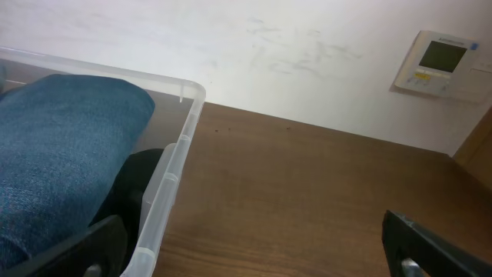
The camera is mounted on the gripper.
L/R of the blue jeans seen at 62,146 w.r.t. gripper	left
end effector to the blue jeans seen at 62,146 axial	88 mm
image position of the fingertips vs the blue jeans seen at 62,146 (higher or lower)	lower
